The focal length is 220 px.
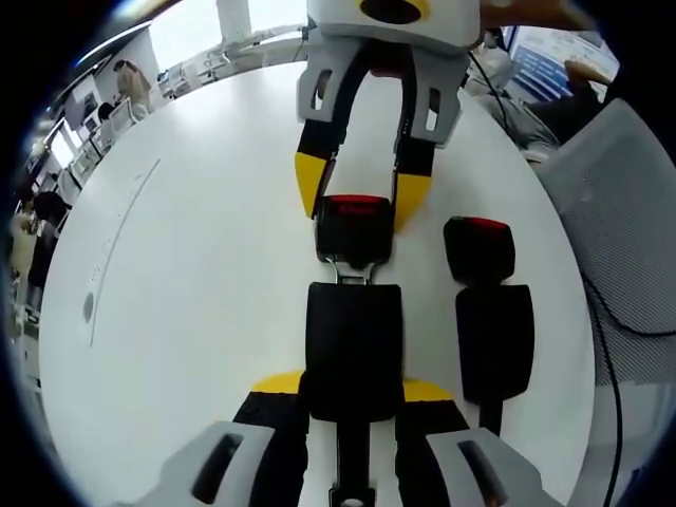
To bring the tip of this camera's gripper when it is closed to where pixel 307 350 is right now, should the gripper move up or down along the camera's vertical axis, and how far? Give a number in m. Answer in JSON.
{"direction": "up", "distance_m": 0.020}

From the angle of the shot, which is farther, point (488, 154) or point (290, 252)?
point (488, 154)

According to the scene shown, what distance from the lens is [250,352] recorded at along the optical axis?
12.7cm

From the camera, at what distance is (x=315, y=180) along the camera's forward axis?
13.7 cm

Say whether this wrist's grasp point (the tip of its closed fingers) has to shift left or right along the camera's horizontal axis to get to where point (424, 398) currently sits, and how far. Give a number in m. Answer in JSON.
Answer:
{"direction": "right", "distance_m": 0.028}

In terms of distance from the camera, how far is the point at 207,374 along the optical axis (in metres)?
0.118

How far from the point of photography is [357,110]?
24.1 cm

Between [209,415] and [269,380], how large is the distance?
77 millimetres

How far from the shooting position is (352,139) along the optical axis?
21.0 cm

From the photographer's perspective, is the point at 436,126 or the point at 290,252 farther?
the point at 290,252

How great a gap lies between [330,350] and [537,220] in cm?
25.0

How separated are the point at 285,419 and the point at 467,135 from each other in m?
0.342

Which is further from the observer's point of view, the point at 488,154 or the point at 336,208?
the point at 488,154

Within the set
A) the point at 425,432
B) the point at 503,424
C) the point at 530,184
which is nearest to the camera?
the point at 425,432

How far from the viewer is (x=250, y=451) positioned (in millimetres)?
44

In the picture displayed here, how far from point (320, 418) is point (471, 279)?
0.126 m

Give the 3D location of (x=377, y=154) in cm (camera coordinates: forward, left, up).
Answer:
(20.0, -2.9, 11.6)

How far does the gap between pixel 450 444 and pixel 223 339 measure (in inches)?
5.57

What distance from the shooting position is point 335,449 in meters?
0.104

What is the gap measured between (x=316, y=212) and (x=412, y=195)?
0.228 feet

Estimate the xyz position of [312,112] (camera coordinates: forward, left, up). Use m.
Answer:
(0.111, 0.022, 0.098)

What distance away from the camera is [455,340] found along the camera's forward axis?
13.2 cm

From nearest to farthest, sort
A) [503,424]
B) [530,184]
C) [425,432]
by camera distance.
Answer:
[425,432]
[503,424]
[530,184]

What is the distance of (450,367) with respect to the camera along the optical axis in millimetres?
125

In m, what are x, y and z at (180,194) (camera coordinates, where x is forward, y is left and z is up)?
(0.182, 0.183, 0.083)

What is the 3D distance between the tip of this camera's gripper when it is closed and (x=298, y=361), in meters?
0.036

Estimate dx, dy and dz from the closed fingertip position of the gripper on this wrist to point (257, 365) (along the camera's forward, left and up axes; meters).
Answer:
(0.008, 0.061, -0.002)
